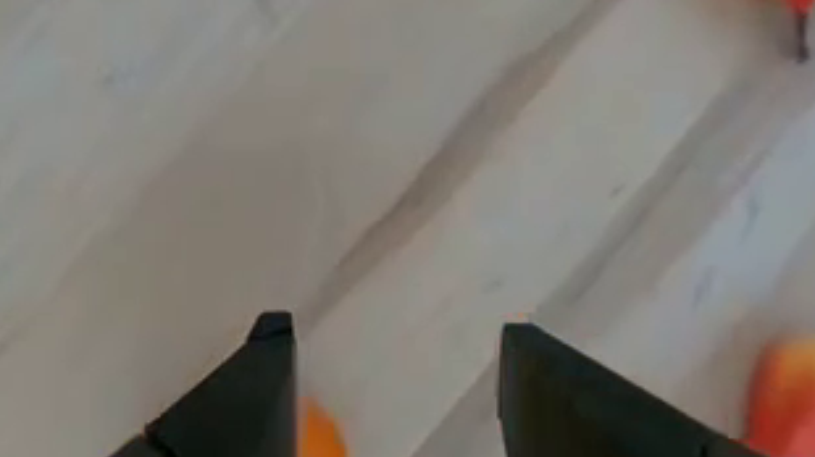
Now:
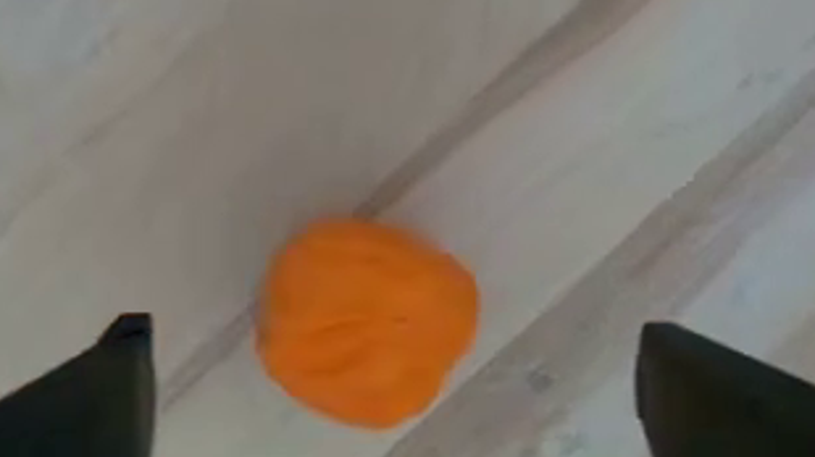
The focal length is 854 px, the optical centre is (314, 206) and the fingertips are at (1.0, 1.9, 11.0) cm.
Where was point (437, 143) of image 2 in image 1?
[301, 316]
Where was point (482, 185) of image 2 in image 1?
[345, 347]
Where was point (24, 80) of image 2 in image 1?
out of view
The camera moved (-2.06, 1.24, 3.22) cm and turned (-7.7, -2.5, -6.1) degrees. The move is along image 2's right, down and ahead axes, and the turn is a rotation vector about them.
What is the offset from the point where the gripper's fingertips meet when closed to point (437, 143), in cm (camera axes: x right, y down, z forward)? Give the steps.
In image 1: (301, 316)
Lens distortion: small
Corrected for the turn = (301, 316) rotated by (7.7, 2.5, 6.1) degrees = (333, 201)
Parallax in x = 333 - 437 = -104 px
Pixels from centre = 333 - 314 = 19 px
Depth = (focal length * move right - pixels from centre * move ahead) / parallax = (854 * (-2.06) - 19 * 3.22) / (-104) = (-1759.24 - 61.18) / (-104) = -1820.42 / (-104) = 17.5 cm
Right of the camera = (x - centre x) * depth / focal length = (437 - 314) * 17.5 / 854 = 2.5 cm
Down from the camera = (y - centre y) * depth / focal length = (143 - 206) * 17.5 / 854 = -1.3 cm
From the fingertips = (right, down, depth) - fingertips = (2.5, -1.3, 17.5) - (1.0, 1.9, 11.0) = (1.5, -3.2, 6.5) cm
Between the fingers? no
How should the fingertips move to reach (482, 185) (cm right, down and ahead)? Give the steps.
In image 1: (345, 347)
Lens distortion: small
Corrected for the turn = (345, 347) rotated by (7.7, 2.5, 6.1) degrees = (373, 236)
Parallax in x = 373 - 482 = -109 px
Pixels from centre = 373 - 314 = 59 px
Depth = (focal length * move right - pixels from centre * move ahead) / parallax = (854 * (-2.06) - 59 * 3.22) / (-109) = (-1759.24 - 189.98) / (-109) = -1949.22 / (-109) = 17.9 cm
Right of the camera = (x - centre x) * depth / focal length = (482 - 314) * 17.9 / 854 = 3.5 cm
Down from the camera = (y - centre y) * depth / focal length = (185 - 206) * 17.9 / 854 = -0.4 cm
From the fingertips = (right, down, depth) - fingertips = (3.5, -0.4, 17.9) - (1.0, 1.9, 11.0) = (2.5, -2.3, 6.9) cm
Between the fingers? no
